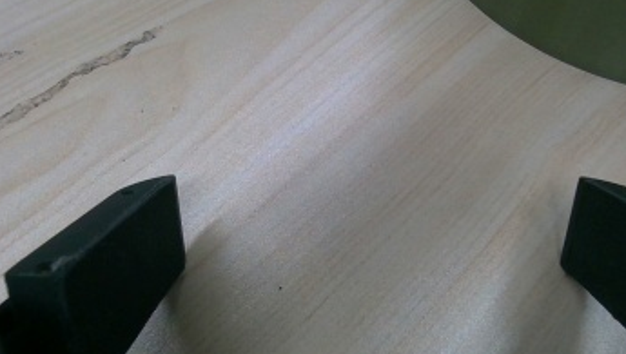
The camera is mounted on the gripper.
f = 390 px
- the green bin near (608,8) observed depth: 9.8 cm.
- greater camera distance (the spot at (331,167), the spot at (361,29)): The spot at (361,29).
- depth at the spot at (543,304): 9.0 cm.
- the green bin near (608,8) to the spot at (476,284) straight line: 8.1 cm.
